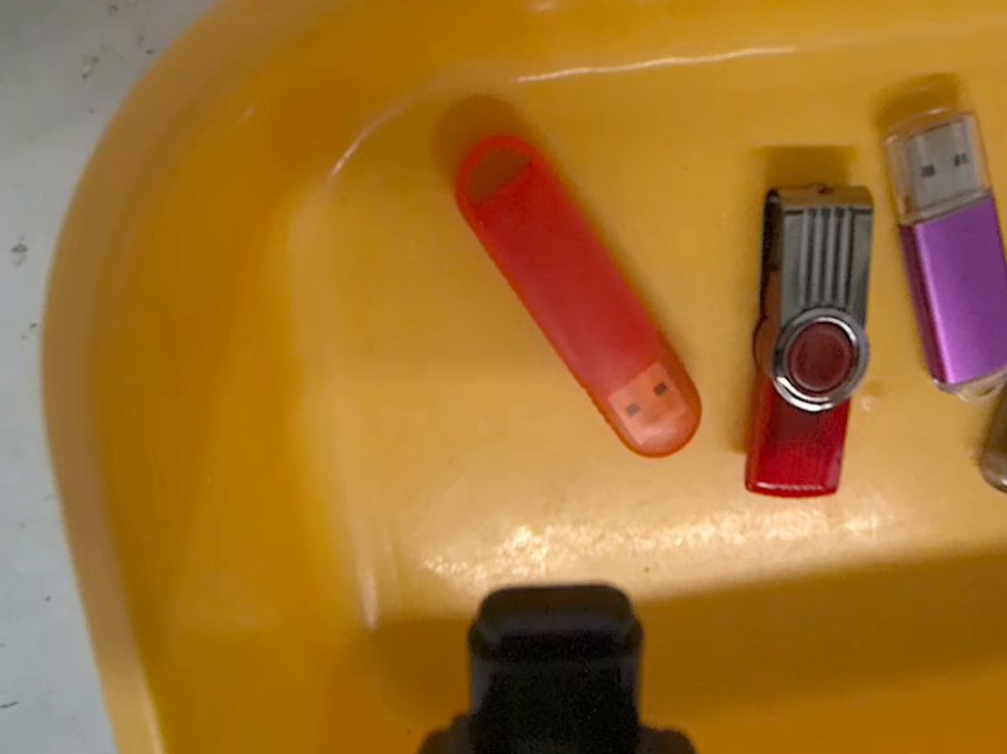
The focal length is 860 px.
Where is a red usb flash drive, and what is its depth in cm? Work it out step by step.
Location: (534, 231)
Opposite edges: (476, 144), (681, 446)
Size in pixels = sqrt((681 - 476)**2 + (446 - 144)**2) = 365 px
Actual size ~ 6.4 cm
Depth = focal length * actual size / size in pixels = 860 * 6.4 / 365 = 15.1 cm
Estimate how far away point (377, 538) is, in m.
0.165
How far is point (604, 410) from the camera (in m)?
0.158
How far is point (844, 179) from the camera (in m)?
0.159
